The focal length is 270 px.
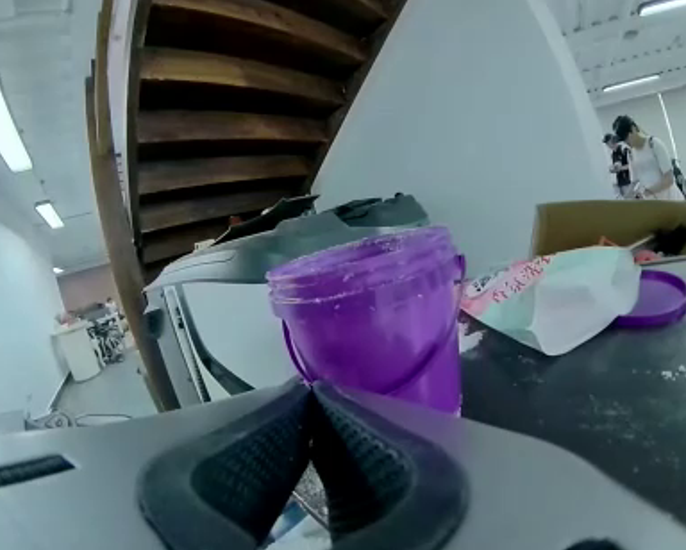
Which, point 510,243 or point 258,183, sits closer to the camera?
point 510,243

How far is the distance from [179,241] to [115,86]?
0.980 metres

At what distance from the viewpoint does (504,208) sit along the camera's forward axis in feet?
4.038

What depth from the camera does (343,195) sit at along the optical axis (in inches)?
70.27

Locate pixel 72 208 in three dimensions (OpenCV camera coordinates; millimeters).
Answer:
(-4227, -979, 2971)

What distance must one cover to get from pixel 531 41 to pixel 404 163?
911 mm

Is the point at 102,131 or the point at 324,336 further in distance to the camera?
the point at 102,131

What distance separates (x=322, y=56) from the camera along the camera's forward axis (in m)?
1.165

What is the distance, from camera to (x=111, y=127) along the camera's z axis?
3.495ft

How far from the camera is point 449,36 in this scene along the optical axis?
104.4 cm

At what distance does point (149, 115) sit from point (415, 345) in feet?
4.439

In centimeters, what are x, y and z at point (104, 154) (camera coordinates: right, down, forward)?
(-132.9, -65.9, 109.0)

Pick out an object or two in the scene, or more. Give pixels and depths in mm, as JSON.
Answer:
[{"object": "dark wooden staircase", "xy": [267, 16], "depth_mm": 816}]

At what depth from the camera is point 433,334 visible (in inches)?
7.48

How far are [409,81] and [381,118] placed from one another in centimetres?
26.9

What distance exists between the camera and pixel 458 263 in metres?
0.204

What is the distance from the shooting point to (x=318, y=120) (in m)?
1.635
